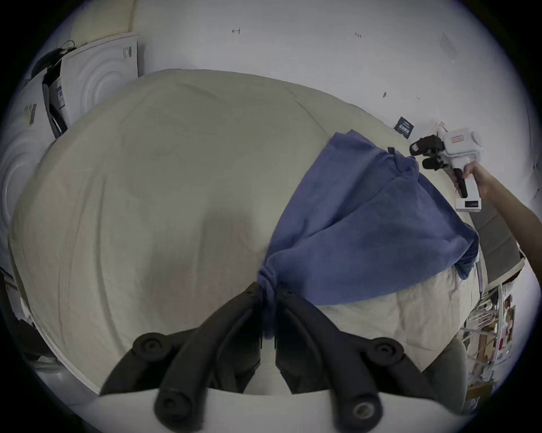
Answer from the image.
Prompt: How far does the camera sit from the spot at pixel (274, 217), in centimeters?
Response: 16.0 cm.

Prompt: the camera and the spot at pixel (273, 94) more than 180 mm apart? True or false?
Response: true

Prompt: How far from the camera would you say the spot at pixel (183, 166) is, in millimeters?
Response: Its depth is about 167 mm.

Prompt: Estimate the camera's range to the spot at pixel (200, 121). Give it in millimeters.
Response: That's 226 mm.

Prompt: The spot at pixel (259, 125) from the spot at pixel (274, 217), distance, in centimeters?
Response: ~18.7 cm

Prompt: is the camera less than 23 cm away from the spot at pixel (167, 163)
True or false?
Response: true

